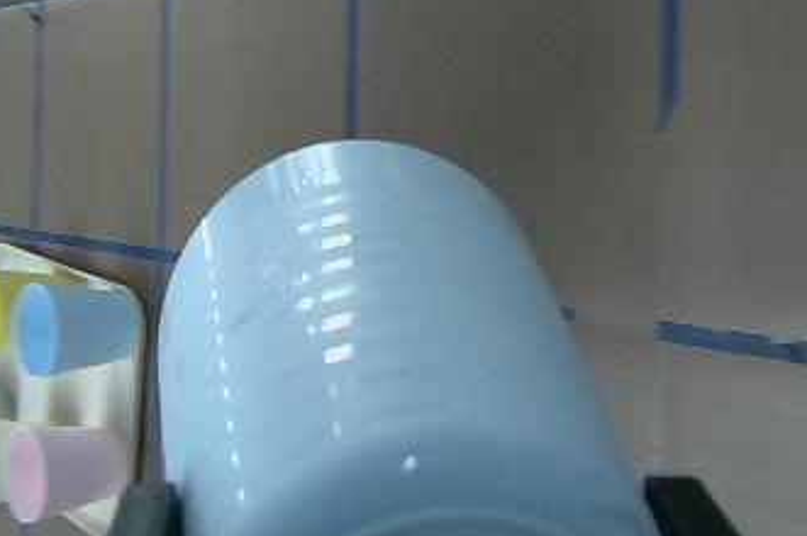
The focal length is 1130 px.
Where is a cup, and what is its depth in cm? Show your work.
Position in the image: (69, 325)
Endpoints: (18, 331), (140, 331)
Apparent size = 140 - 18 = 122 px
Actual size ≈ 10.0 cm
Depth = focal length × actual size / apparent size = 1130 × 10.0 / 122 = 92.6 cm
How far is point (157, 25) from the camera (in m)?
0.953
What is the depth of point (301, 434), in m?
0.130
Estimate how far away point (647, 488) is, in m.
0.151
